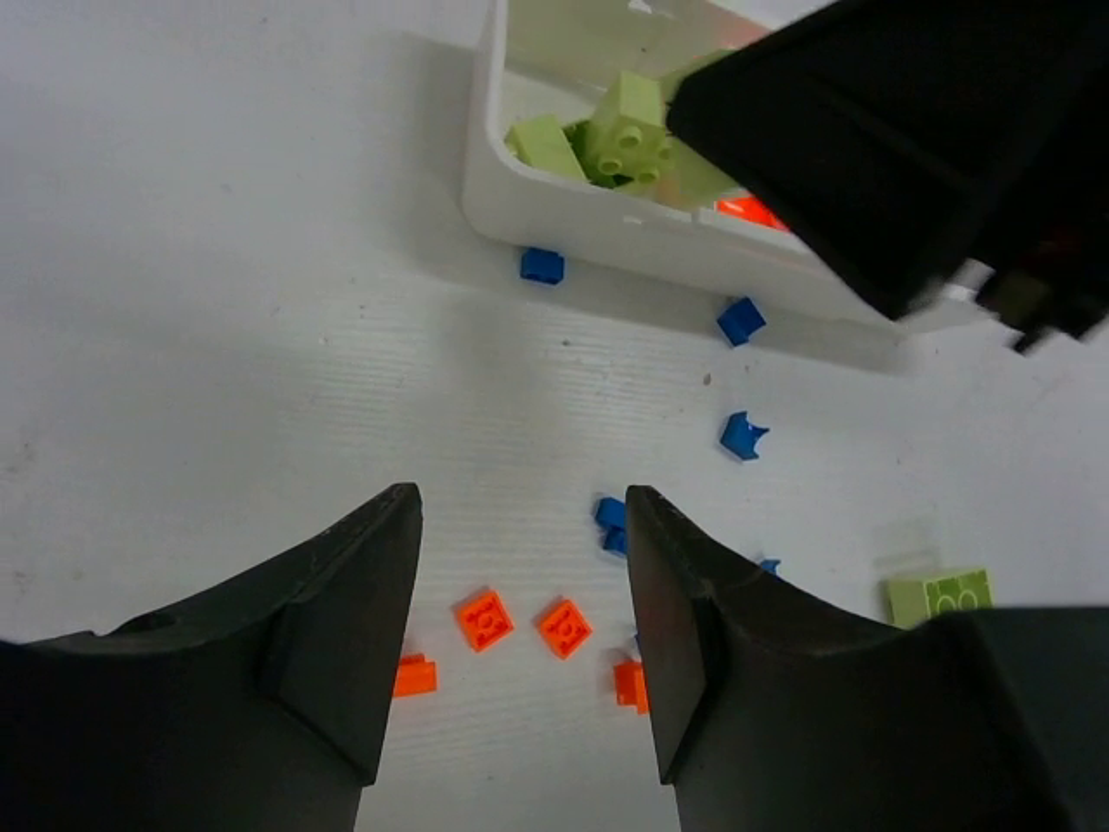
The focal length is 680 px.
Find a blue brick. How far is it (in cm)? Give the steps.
Location: (541, 267)
Edges: (520, 261), (564, 271)
Size in the image = sqrt((564 - 520)**2 + (271 - 261)**2) = 45 px
True size ~ 1.8 cm
Distance from the camera = focal length * true size / size in the image = 680 * 1.8 / 45 = 27.2 cm
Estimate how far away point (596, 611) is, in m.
0.265
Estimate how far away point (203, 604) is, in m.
0.082
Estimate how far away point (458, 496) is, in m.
0.249
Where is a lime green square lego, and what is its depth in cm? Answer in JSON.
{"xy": [919, 597], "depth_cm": 31.3}
